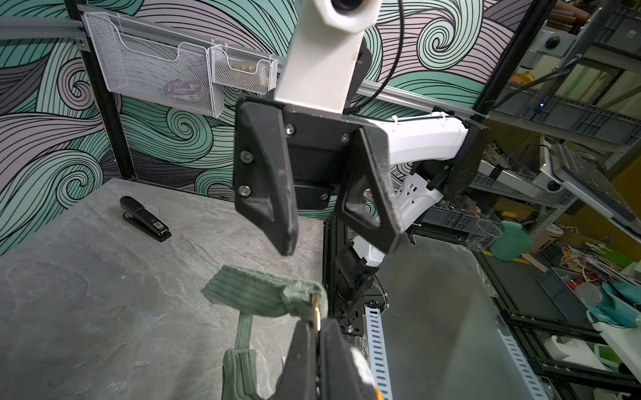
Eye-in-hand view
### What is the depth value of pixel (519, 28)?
522 millimetres

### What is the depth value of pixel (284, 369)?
67 millimetres

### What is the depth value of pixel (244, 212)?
140 millimetres

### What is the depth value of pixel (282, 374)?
65 millimetres

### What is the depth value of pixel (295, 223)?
105 millimetres

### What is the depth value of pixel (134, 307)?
458 millimetres

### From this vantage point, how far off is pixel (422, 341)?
534 millimetres

